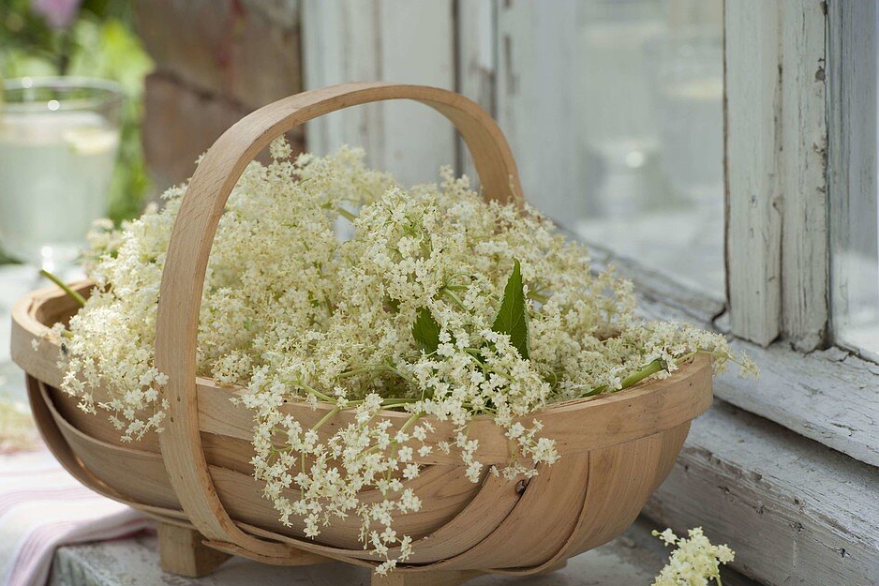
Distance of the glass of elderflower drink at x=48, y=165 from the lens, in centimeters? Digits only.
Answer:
115.4
